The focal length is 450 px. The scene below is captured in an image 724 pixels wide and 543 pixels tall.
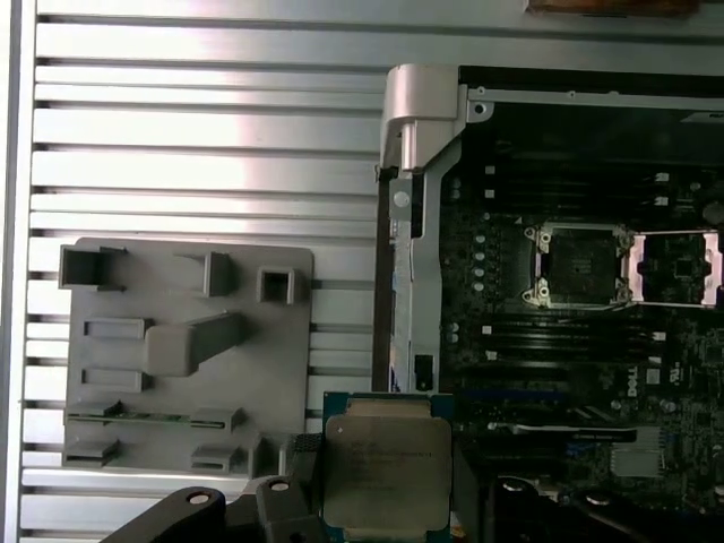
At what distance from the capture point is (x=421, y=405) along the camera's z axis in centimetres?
15.9

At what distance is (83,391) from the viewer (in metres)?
0.404

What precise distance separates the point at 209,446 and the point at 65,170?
0.288 metres

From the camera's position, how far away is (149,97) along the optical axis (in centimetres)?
41.4

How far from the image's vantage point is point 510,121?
0.283 m

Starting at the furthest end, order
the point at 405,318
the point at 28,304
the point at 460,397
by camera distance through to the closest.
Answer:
the point at 28,304 > the point at 460,397 > the point at 405,318

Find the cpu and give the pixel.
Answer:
[387, 470]

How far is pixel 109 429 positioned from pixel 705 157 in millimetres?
563

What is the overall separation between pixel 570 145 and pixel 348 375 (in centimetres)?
26.7

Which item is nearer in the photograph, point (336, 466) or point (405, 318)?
point (336, 466)

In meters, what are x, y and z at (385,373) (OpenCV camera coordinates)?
(0.022, 0.086, 0.394)

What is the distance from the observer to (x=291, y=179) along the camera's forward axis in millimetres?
414

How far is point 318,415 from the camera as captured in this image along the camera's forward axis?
41.3 centimetres

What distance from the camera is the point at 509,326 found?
1.279ft

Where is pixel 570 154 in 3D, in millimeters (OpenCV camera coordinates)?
(177, -102, 375)

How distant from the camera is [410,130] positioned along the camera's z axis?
249mm

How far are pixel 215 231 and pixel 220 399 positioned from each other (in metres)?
0.154

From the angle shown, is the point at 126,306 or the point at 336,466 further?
the point at 126,306
